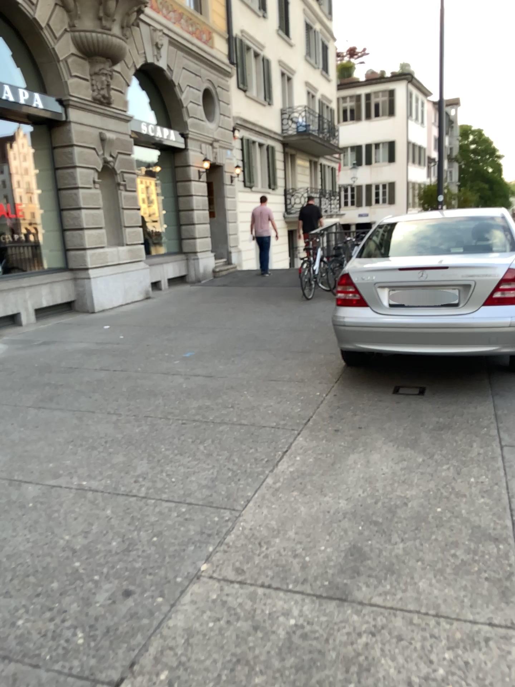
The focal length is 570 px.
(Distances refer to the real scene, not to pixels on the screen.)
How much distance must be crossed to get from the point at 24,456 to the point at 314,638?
7.82ft

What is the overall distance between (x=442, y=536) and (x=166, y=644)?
1270mm

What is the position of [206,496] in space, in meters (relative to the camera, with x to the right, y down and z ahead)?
(-0.27, 0.81, 2.98)

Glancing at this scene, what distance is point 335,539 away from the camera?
8.29ft

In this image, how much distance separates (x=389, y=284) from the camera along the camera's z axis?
4422 millimetres

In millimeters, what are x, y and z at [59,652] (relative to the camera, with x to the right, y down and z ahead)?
(-683, 1063, 1945)

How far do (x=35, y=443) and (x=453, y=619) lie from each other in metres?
2.86

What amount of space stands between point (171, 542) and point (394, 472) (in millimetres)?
1309

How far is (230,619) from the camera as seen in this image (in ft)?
6.76

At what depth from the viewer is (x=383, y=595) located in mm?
2141

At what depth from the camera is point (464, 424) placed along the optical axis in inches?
152

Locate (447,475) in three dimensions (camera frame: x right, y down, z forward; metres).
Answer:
(1.03, 0.73, 3.10)

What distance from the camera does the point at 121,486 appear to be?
314cm

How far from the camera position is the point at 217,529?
266 centimetres

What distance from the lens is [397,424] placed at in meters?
3.91

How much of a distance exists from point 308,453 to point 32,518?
1.59 metres

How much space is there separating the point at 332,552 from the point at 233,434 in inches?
59.6

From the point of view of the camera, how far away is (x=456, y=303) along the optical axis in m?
4.29
